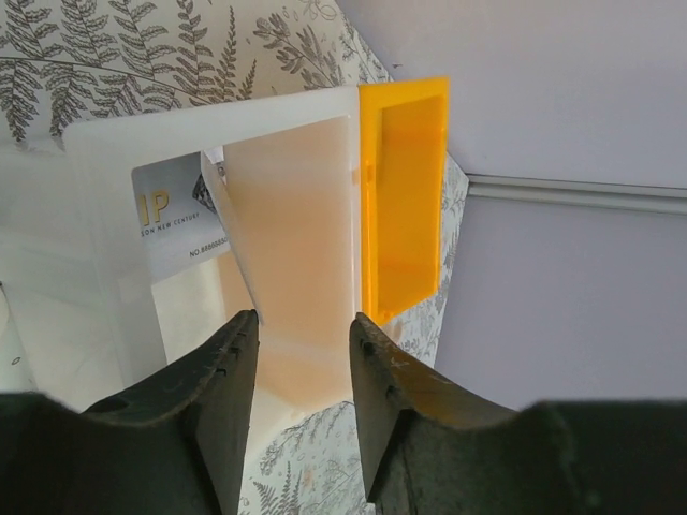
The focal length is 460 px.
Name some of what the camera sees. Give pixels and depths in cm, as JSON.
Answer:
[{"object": "whitish-grey credit card", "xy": [172, 221], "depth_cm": 18.3}]

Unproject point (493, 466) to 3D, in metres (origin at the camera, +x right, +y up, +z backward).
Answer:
(0.014, -0.019, -0.044)

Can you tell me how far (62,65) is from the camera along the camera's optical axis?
0.150 m

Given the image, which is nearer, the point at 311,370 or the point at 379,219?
the point at 311,370

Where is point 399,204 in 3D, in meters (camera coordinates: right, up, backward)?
(0.036, 0.035, -0.305)

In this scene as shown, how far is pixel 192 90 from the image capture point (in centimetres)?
20.3

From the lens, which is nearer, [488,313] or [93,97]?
[93,97]

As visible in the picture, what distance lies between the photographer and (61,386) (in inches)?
5.67

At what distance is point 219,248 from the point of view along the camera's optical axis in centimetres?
21.4

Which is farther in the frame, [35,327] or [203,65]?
[203,65]

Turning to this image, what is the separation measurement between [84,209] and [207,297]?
14.4 cm

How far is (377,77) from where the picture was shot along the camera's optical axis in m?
0.374

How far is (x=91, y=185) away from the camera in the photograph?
8.7 cm

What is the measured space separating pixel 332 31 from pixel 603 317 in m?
0.544

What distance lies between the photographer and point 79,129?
0.084 metres

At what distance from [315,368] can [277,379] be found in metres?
0.027

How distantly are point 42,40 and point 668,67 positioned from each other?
1.205 feet

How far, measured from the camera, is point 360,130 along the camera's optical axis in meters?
0.187
